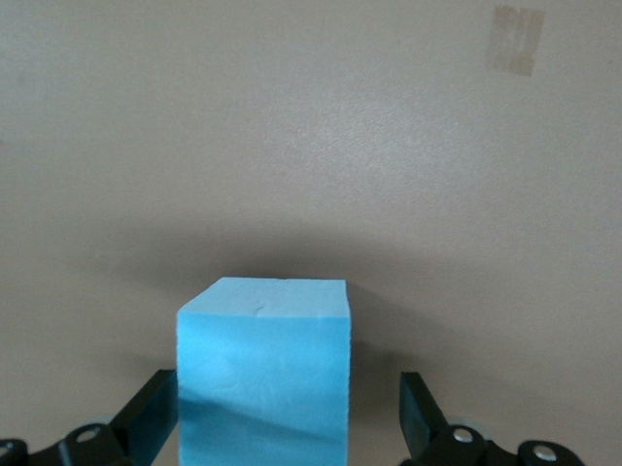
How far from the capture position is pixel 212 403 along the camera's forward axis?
127mm

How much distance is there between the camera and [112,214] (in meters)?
0.186

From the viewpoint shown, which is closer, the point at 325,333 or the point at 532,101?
the point at 325,333

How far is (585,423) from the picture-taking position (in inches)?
7.40

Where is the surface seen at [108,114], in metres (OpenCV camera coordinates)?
(-0.099, -0.060, 0.181)

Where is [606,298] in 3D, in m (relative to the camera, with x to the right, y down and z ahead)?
(0.142, 0.030, 0.181)

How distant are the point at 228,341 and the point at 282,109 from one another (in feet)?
0.359

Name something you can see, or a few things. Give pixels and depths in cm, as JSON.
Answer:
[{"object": "block", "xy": [262, 379], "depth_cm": 12.6}]

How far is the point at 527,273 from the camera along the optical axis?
0.181 metres

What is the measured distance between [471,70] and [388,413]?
6.76 inches

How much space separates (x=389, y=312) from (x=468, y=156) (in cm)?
8.4

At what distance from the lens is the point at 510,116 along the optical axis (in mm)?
174

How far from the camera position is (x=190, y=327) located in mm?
126

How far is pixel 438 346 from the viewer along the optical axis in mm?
187

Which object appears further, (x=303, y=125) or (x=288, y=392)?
(x=303, y=125)

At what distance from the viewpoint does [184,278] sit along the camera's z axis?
188 millimetres

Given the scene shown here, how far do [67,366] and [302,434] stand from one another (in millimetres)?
142
